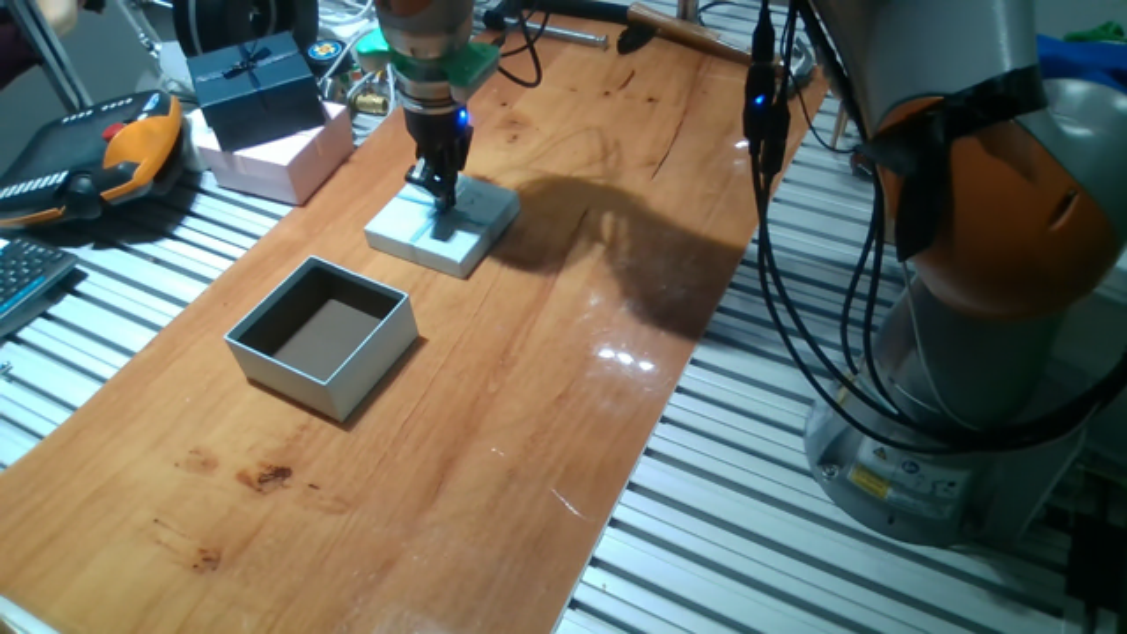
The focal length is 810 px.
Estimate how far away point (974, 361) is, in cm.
65.4
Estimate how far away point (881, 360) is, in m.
0.696
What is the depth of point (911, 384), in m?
0.673
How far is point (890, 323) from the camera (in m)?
0.699
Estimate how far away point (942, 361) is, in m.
0.662
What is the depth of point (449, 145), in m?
1.004
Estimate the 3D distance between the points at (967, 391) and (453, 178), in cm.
66.7
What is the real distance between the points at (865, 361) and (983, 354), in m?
0.096
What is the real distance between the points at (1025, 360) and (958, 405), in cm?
6.2
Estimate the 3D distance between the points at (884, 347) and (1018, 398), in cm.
10.8
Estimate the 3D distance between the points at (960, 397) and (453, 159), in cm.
65.4
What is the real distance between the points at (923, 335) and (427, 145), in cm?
58.7
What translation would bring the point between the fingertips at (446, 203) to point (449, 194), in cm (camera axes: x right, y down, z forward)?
0.4, -1.2, 0.5
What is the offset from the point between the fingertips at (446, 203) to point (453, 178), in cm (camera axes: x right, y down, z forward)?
1.2, -2.9, -2.1
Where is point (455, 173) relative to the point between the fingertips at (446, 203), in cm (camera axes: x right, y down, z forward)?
1.5, -3.5, -2.8
